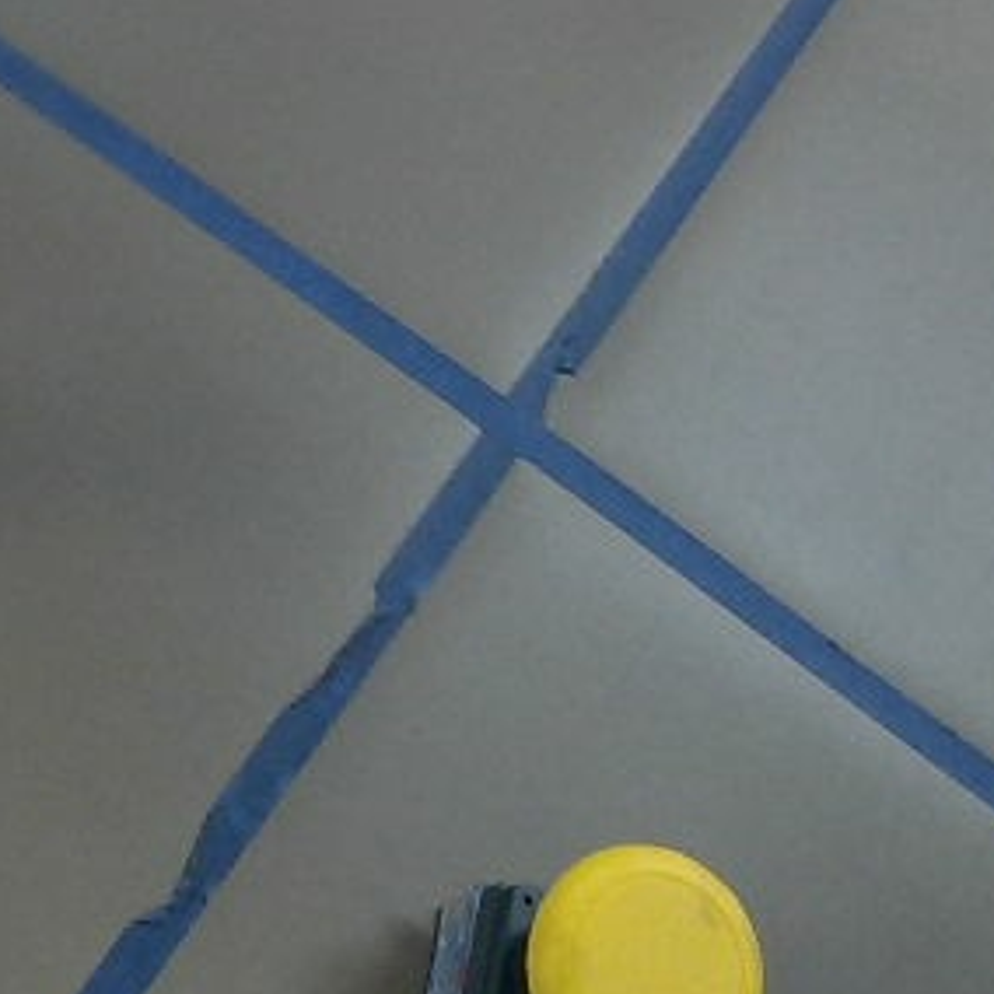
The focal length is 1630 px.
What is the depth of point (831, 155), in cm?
40.7
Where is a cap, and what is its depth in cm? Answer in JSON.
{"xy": [642, 943], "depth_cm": 24.5}
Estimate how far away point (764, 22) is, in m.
0.415
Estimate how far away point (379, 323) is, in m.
0.357
